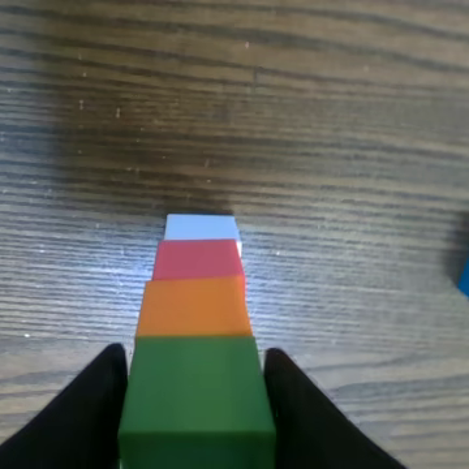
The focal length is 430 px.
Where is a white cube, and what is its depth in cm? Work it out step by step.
Pixel: (202, 228)
Opposite edges: (167, 220), (239, 235)
Span in the image = sqrt((239 - 167)^2 + (235 - 220)^2) = 74 px
True span: about 2.7 cm
Distance from the camera = focal length * true span / span in the image = 430 * 2.7 / 74 = 15.7 cm
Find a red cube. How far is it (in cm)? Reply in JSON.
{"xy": [198, 261], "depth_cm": 12.3}
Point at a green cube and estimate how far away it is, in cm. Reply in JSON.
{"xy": [196, 390], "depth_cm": 7.7}
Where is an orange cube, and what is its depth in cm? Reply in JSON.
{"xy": [196, 309], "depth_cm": 10.0}
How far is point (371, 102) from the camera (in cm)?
14.9
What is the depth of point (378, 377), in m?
0.19
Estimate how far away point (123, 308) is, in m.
0.18
